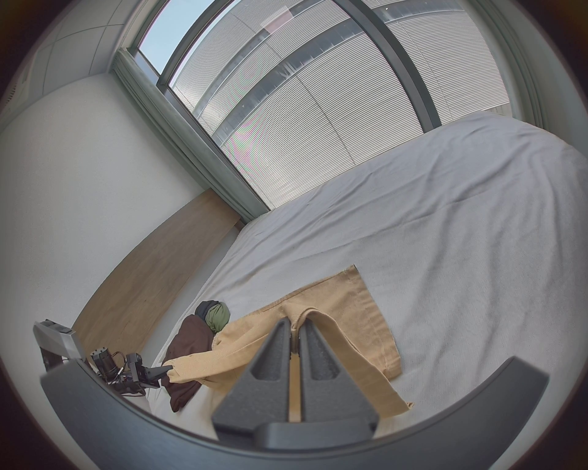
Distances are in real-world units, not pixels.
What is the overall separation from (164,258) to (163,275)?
11.1 centimetres

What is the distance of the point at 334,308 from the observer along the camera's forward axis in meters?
0.278

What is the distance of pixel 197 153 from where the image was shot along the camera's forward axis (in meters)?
1.045

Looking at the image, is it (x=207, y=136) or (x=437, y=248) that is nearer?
(x=437, y=248)

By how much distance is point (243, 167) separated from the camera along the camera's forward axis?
4.031 feet

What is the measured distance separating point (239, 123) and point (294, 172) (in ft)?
1.882

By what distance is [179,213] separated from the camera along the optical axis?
1.016m

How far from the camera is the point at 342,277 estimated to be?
1.122 ft

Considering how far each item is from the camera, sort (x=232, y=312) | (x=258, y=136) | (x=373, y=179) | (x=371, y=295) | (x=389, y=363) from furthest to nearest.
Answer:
(x=258, y=136) > (x=373, y=179) > (x=232, y=312) > (x=371, y=295) > (x=389, y=363)

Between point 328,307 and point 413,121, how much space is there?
1191 mm

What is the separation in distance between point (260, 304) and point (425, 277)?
0.430m

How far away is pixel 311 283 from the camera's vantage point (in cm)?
39.0

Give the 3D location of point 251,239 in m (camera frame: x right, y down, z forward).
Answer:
(-0.273, 0.028, 1.009)

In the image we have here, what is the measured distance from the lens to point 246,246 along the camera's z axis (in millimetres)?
958

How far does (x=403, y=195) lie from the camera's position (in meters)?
0.413

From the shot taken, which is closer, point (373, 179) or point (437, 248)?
point (437, 248)

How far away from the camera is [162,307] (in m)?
0.714

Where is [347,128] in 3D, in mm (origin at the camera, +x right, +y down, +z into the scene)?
(350, -685, 879)

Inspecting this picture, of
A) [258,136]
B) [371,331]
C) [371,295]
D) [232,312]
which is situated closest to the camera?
[371,331]

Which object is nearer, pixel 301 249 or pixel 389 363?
pixel 389 363

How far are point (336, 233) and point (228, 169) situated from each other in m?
1.063

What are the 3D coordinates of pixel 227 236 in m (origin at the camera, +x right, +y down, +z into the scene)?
(-0.565, 0.010, 1.300)

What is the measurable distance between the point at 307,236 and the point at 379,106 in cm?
94.1
